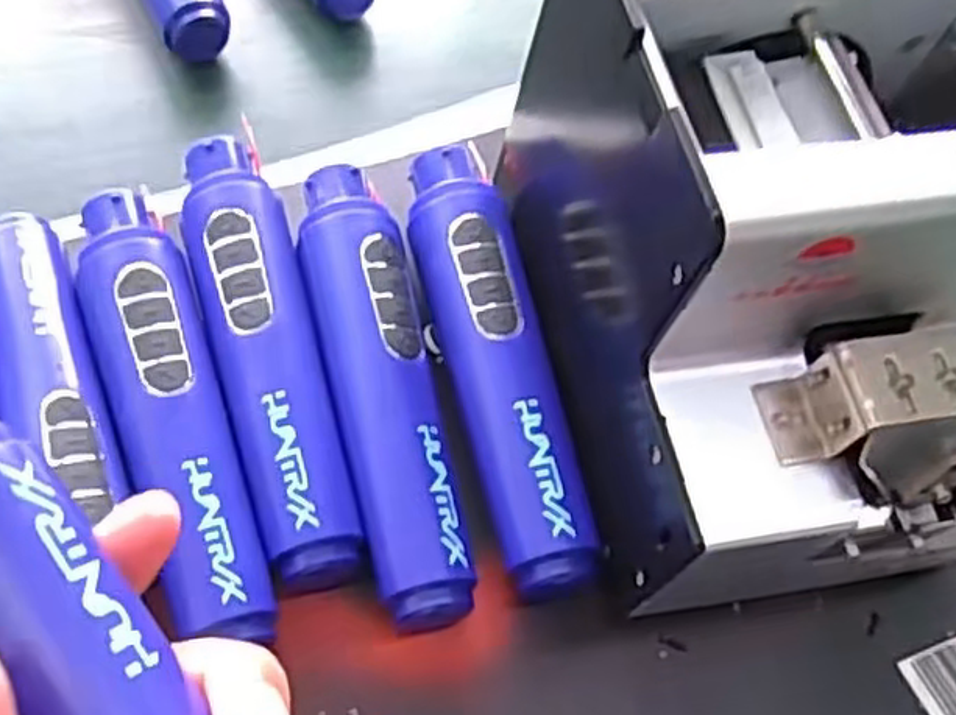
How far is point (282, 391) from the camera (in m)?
0.338
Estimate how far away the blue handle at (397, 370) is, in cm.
35.3
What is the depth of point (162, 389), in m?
0.325
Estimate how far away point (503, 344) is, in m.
0.341
